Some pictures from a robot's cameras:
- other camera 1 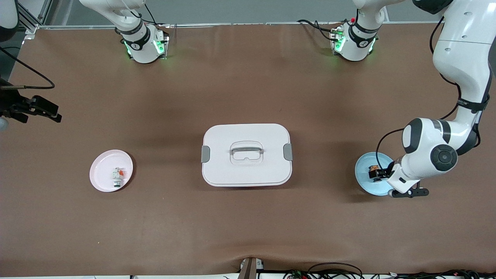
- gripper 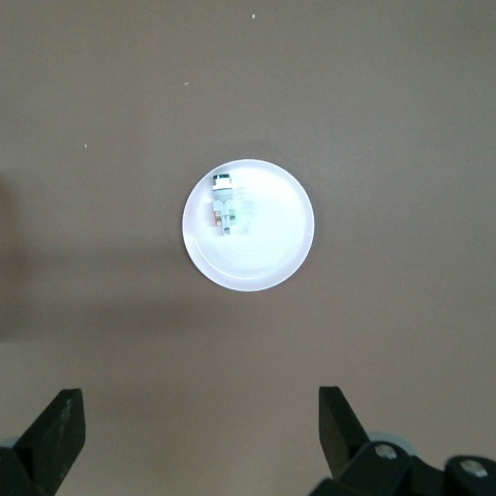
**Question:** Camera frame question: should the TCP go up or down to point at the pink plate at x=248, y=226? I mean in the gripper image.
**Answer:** up

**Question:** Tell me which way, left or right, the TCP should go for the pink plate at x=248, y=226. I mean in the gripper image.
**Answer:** right

